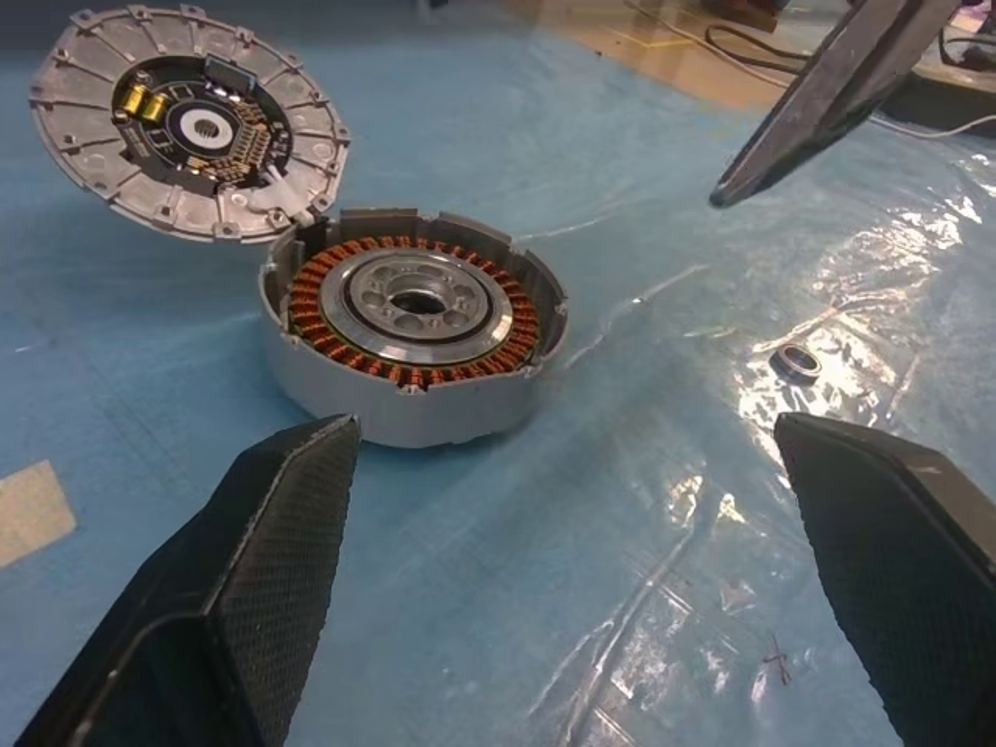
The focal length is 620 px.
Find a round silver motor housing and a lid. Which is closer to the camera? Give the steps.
Round silver motor housing: at (455, 411), depth ~ 16.6 cm
Lid: at (175, 115), depth ~ 19.3 cm
Comparison: 16.6 < 19.3
Answer: round silver motor housing
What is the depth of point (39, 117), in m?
0.167
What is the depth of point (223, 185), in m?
0.191
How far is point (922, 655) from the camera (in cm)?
6.7
